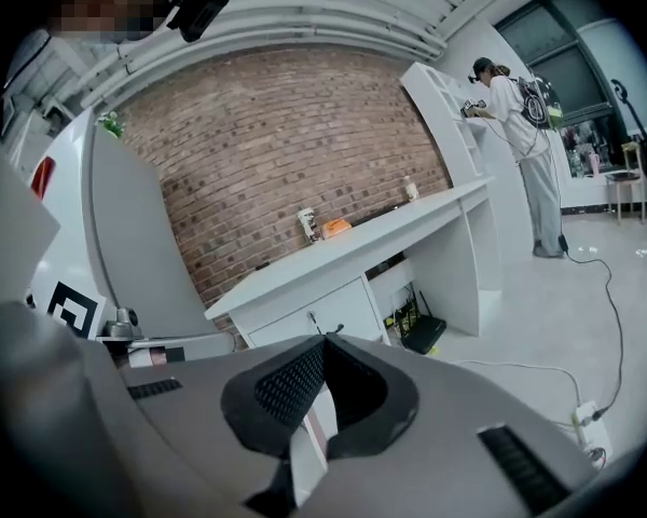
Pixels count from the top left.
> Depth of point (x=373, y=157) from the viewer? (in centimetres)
99.5 cm
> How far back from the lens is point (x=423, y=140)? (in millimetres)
1117 mm
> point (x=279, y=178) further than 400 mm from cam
yes
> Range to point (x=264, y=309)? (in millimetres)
334 mm
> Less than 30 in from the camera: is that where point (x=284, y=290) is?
yes
